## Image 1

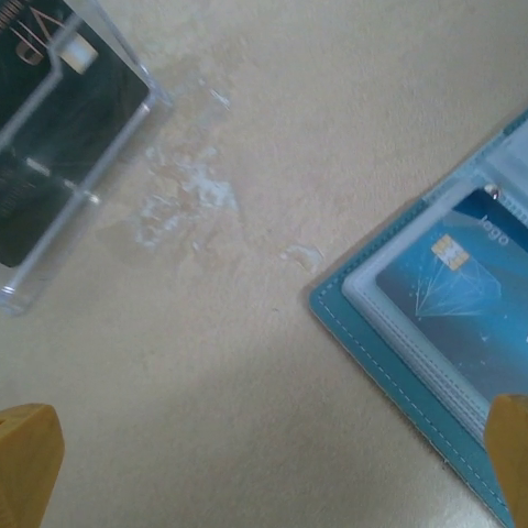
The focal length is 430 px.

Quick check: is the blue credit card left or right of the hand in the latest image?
right
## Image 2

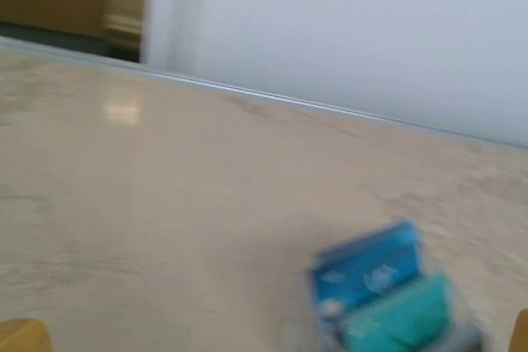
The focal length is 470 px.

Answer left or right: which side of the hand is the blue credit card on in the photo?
right
